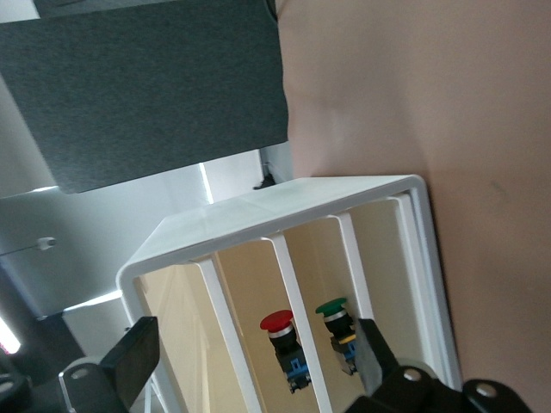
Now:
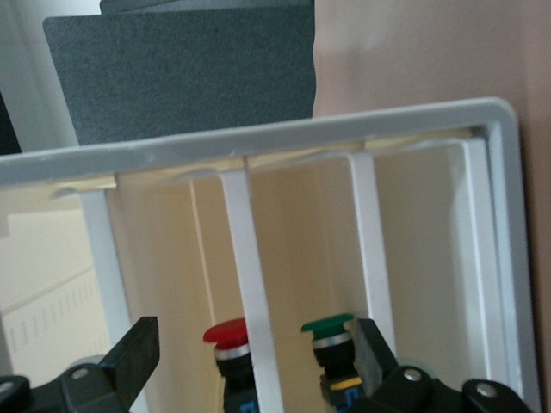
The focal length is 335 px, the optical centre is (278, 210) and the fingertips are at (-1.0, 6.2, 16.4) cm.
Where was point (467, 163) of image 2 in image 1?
[401, 210]
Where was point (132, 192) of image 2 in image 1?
[222, 252]
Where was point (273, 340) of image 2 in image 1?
[308, 322]
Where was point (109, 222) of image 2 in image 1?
[216, 274]
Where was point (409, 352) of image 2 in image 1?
[382, 323]
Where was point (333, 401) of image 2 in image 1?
[341, 350]
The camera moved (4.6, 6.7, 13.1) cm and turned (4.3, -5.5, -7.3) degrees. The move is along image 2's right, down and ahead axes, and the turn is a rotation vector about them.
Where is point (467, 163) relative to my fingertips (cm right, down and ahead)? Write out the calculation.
Same point in image 1: (401, 210)
Lens distortion: small
With the camera's turn undone = (401, 210) rotated by (-4.3, 5.5, 7.3) degrees = (437, 254)
Disparity in y = 254 - 163 = 91 px
Pixels from centre = 254 - 210 = 44 px
Depth = (focal length * move down - pixels from centre * move ahead) / disparity = (335 * 6.7 - 44 * 13.1) / 91 = (2244.5 - 576.4) / 91 = 1668.1 / 91 = 18.3 cm
Right of the camera = (x - centre x) * depth / focal length = (467 - 278) * 18.3 / 335 = 10.3 cm
Down from the camera = (y - centre y) * depth / focal length = (163 - 210) * 18.3 / 335 = -2.6 cm
Offset = (right, down, depth) - fingertips = (10.3, -2.6, 18.3) - (-1.0, 6.2, 16.4) = (11.3, -8.8, 1.9) cm
If I closed now, would that point be between the fingertips? no
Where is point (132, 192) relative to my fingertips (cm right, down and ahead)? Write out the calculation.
Same point in image 1: (222, 252)
Lens distortion: small
With the camera's turn undone = (222, 252) rotated by (-4.3, 5.5, 7.3) degrees = (248, 272)
Disparity in x = 248 - 132 = 116 px
Pixels from centre = 248 - 278 = -30 px
Depth = (focal length * move right - pixels from centre * move ahead) / disparity = (335 * 4.6 - (-30) * 13.1) / 116 = (1541 - (-393)) / 116 = 1934 / 116 = 16.7 cm
Right of the camera = (x - centre x) * depth / focal length = (132 - 278) * 16.7 / 335 = -7.3 cm
Down from the camera = (y - centre y) * depth / focal length = (192 - 210) * 16.7 / 335 = -0.9 cm
Offset = (right, down, depth) - fingertips = (-7.3, -0.9, 16.7) - (-1.0, 6.2, 16.4) = (-6.3, -7.1, 0.3) cm
If I closed now, would that point be between the fingertips? no
